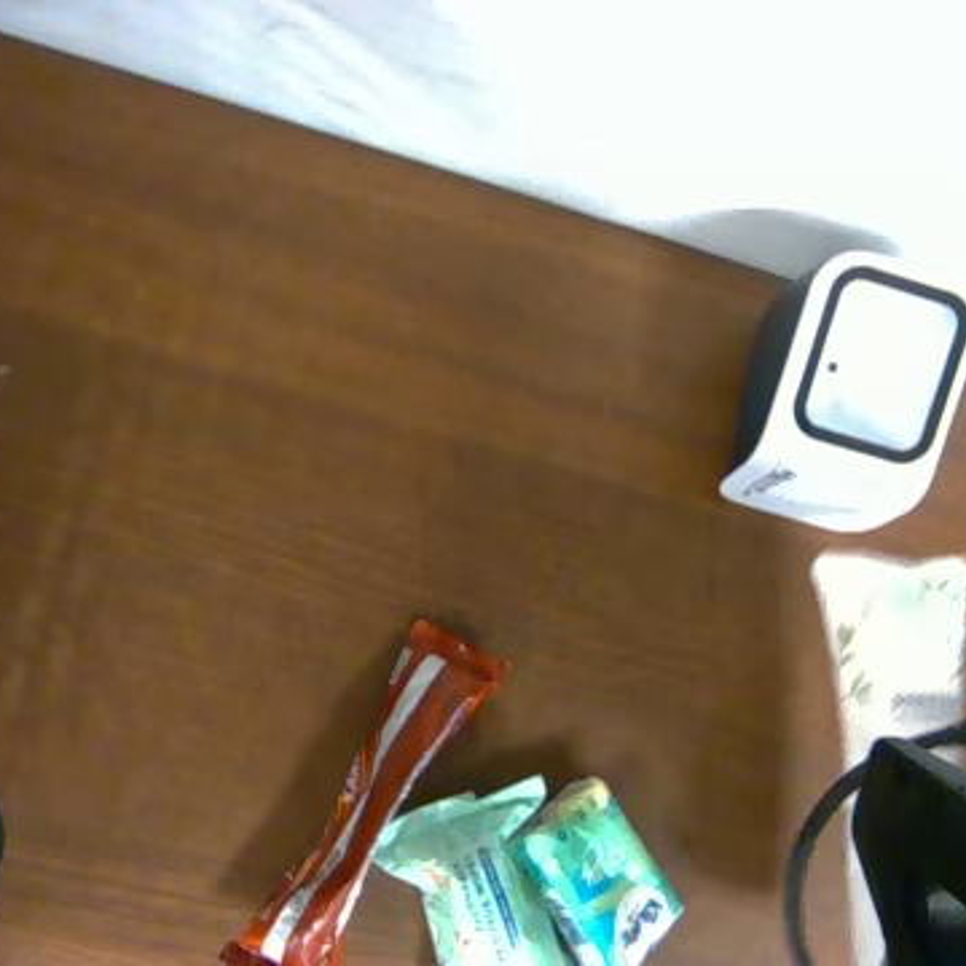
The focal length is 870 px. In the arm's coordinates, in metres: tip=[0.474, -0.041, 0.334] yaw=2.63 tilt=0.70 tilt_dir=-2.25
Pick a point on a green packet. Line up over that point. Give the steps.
Green packet: pixel (613, 902)
Spot straight below the gripper: (329, 713)
Offset right in the image ≈ 0.130 m
Offset up in the image ≈ -0.082 m
Image right, in the arm's axes = (cos(yaw), sin(yaw)) = (cos(2.63), sin(2.63)) = (-0.872, 0.490)
Image up, in the arm's axes = (-sin(yaw), cos(yaw)) = (-0.490, -0.872)
Move = offset right · image right + offset up · image up = 0.130 · (-0.872, 0.490) + (-0.082) · (-0.490, -0.872) = (-0.073, 0.135) m
Target = tip + move = (0.474, -0.041) + (-0.073, 0.135) = (0.401, 0.094) m
Length of the move = √((-0.073)² + 0.135²) = 0.153 m
Lined up to begin with (within 0.02 m)? 0.153 ≥ 0.02, so no
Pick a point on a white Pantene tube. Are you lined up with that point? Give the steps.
White Pantene tube: pixel (894, 602)
Spot straight below the gripper: (329, 713)
Offset right in the image ≈ 0.290 m
Offset up in the image ≈ 0.058 m
Image right, in the arm's axes = (cos(yaw), sin(yaw)) = (cos(2.63), sin(2.63)) = (-0.872, 0.490)
Image up, in the arm's axes = (-sin(yaw), cos(yaw)) = (-0.490, -0.872)
Move = offset right · image right + offset up · image up = 0.290 · (-0.872, 0.490) + 0.058 · (-0.490, -0.872) = (-0.281, 0.092) m
Target = tip + move = (0.474, -0.041) + (-0.281, 0.092) = (0.193, 0.051) m
Length of the move = √((-0.281)² + 0.092²) = 0.296 m
Lined up (within 0.02 m)? 0.296 ≥ 0.02, so no
